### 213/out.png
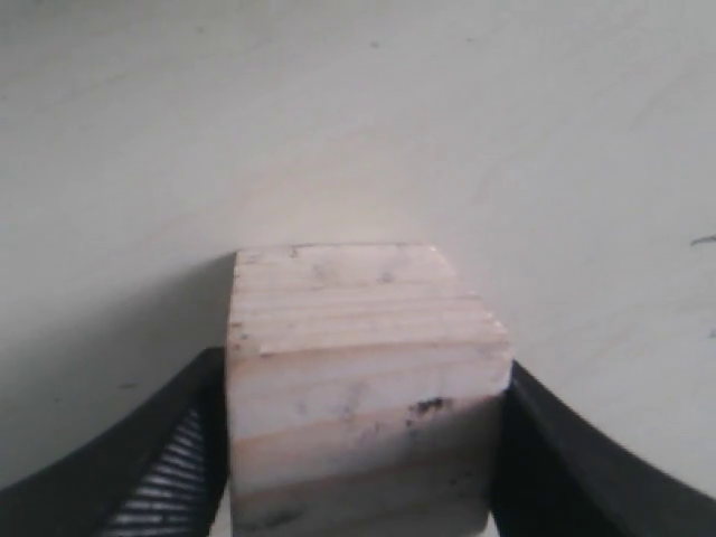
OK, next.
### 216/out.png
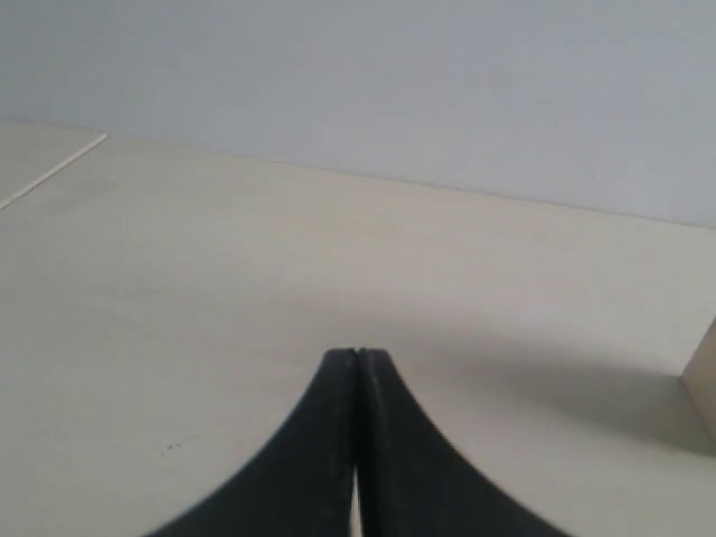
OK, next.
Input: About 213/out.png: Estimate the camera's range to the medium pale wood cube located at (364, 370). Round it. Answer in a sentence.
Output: It's roughly 9 cm from the lens.
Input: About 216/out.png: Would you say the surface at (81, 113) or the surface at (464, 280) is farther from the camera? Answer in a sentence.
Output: The surface at (81, 113) lies farther out.
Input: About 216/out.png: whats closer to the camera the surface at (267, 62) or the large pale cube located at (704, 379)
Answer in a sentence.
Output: The large pale cube located at (704, 379) is closest.
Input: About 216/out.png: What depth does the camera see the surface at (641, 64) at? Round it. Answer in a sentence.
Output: It's about 57 cm away.
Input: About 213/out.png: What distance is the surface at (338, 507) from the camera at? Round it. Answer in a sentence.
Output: I'd estimate 10 cm.
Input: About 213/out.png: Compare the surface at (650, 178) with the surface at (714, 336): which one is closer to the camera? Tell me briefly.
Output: The surface at (650, 178), I think.
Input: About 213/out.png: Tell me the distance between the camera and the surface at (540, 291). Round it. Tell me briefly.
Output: Approximately 15 cm.
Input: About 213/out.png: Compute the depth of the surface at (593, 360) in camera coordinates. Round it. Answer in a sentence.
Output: It's roughly 16 cm from the lens.
